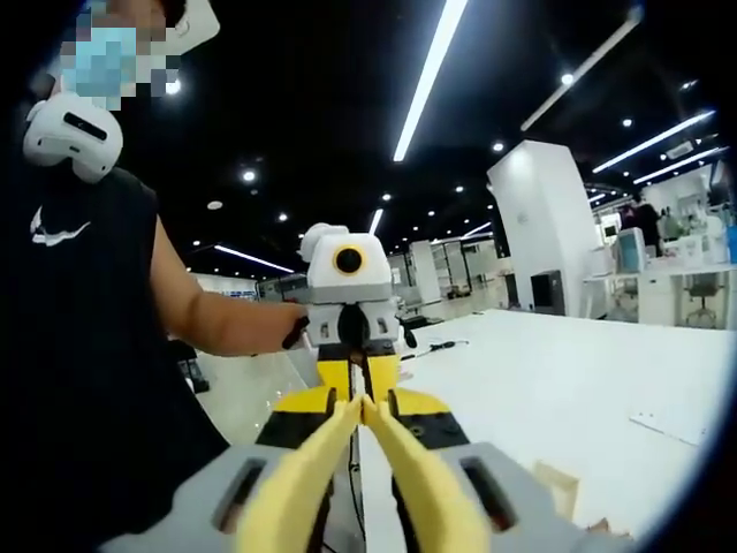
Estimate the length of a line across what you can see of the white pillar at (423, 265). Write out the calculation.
True size ≈ 153.2 cm
Edge pixels: (419, 242), (430, 302)
Size in the image = √((430 − 419)² + (302 − 242)²) = 61 px
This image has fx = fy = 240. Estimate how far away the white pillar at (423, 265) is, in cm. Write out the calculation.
Distance from the camera = focal length × true size ÷ size in the image = 240 × 153.2 ÷ 61 = 602.8 cm
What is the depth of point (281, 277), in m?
5.819
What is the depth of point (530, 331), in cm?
101.9
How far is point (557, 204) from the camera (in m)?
2.087
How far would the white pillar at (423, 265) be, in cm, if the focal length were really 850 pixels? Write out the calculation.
Distance from the camera = focal length × true size ÷ size in the image = 850 × 153.2 ÷ 61 = 2134.8 cm
